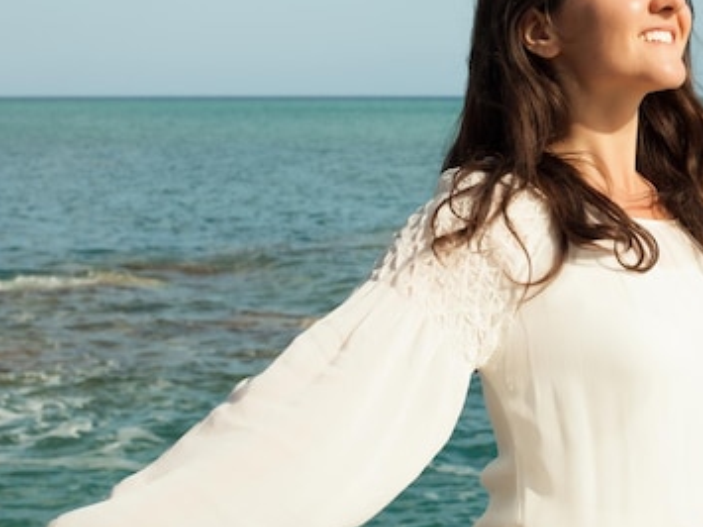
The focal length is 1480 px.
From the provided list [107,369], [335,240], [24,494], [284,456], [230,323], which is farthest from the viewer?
[335,240]

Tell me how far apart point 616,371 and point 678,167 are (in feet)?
2.30

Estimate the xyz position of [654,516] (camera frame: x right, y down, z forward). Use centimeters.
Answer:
(44, 37, 212)

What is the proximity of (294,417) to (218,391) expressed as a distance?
42.5ft

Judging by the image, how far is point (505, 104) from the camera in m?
2.32

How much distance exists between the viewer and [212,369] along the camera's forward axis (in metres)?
16.0

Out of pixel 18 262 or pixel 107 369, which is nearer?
pixel 107 369

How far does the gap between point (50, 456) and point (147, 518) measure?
11037mm

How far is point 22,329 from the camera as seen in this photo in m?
18.6

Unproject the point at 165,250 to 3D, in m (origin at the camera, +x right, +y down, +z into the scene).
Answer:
(-3.58, -0.25, 28.80)

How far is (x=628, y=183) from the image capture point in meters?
2.43

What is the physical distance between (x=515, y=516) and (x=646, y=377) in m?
0.28

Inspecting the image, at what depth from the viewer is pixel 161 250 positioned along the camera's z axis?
28821 millimetres

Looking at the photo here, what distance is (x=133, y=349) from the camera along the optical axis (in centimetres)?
1709

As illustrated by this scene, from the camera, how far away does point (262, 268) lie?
25532mm

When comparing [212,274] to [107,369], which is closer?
[107,369]

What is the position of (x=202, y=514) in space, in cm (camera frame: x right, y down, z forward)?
(-20, 34, 200)

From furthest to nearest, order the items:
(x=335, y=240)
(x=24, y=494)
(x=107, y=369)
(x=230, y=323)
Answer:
(x=335, y=240) > (x=230, y=323) > (x=107, y=369) > (x=24, y=494)

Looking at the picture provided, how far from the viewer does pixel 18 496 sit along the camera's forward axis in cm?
1159

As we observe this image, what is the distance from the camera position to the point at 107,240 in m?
30.7

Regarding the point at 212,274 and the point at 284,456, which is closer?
the point at 284,456

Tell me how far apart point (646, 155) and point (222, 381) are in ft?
42.2

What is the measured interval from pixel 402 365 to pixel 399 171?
57.5m
